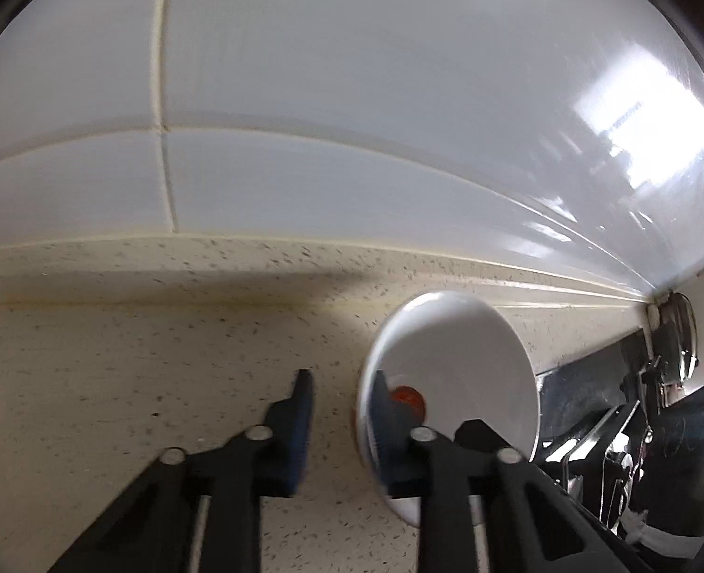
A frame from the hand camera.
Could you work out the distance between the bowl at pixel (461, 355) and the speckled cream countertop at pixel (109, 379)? Around 20.3 centimeters.
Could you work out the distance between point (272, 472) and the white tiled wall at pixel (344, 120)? Around 10.9 centimeters.
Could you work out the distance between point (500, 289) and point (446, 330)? Around 9.3 centimeters.
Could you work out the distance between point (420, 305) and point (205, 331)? Around 11.3 centimeters.
